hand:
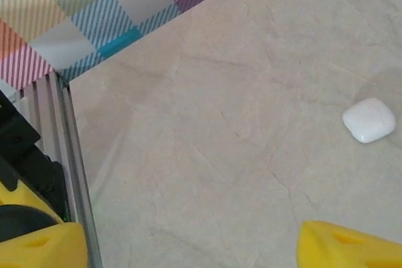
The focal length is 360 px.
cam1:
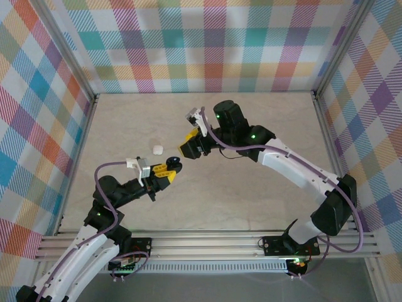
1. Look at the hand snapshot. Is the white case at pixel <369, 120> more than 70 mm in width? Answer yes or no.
No
